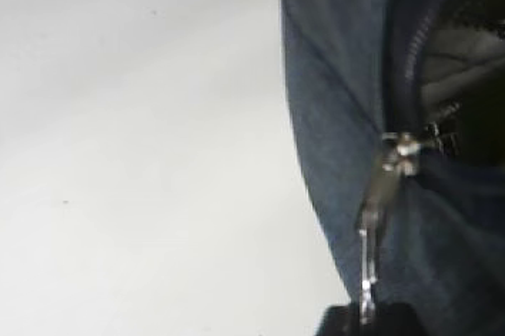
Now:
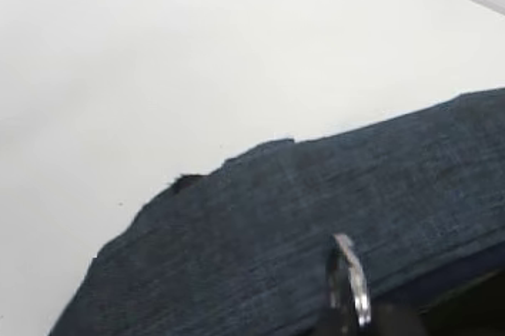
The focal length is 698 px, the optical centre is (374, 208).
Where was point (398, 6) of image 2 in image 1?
out of view
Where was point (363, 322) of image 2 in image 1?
on the gripper
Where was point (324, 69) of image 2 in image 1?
out of view
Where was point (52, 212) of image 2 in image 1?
out of view
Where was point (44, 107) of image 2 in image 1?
out of view
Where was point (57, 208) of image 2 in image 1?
out of view
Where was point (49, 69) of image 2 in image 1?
out of view
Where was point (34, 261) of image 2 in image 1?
out of view
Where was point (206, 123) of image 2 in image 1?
out of view
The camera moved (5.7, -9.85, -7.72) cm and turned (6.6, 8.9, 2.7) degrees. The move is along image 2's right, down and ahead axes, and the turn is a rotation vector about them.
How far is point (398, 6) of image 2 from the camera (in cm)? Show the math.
Match in image 1: out of view, so can't triangulate
Depth ≈ 57.4 cm
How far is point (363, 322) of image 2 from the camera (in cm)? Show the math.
Match in image 1: it moves with the camera, so can't triangulate
Depth ≈ 10.9 cm
